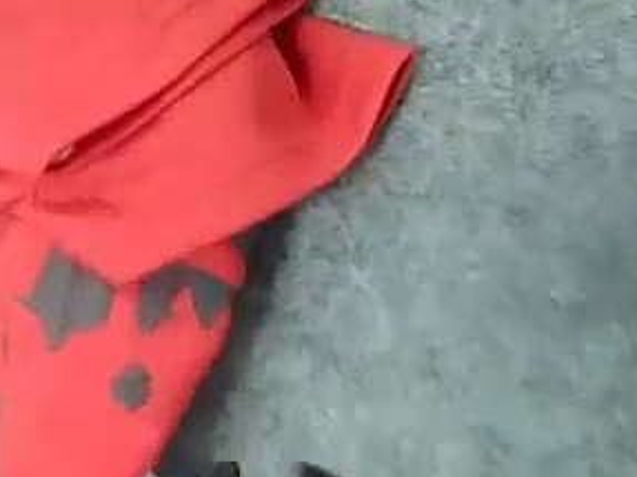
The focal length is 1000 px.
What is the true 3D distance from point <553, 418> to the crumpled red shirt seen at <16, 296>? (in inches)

5.3

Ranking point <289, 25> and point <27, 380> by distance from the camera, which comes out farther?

point <289, 25>

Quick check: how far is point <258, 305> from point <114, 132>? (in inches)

2.3

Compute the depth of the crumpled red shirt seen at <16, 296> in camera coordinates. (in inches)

9.5

